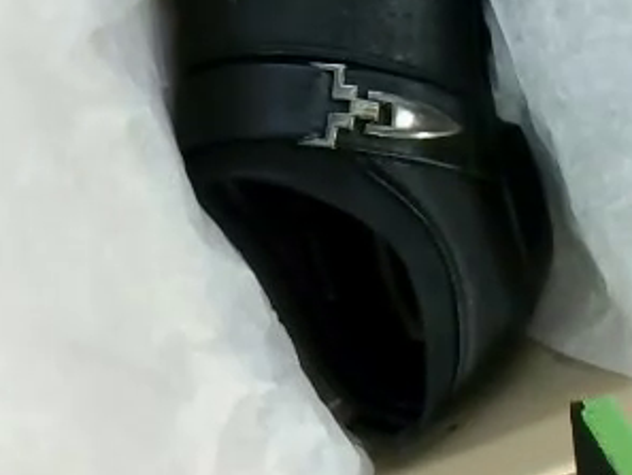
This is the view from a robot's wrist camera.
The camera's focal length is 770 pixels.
Compute the depth of the silver buckle located at <373, 118> in camera coordinates. Answer in a sentence. The silver buckle located at <373, 118> appears at a camera distance of 20.8 cm.
What's the length of the vector from pixel <601, 82> to the silver buckle located at <373, 118>? Answer in a sentence. The real-world distance between pixel <601, 82> and the silver buckle located at <373, 118> is approximately 6.8 cm.
how far pixel <177, 469> from the black shoe located at <322, 96>
Answer in a sentence. Pixel <177, 469> and the black shoe located at <322, 96> are 12.1 cm apart.
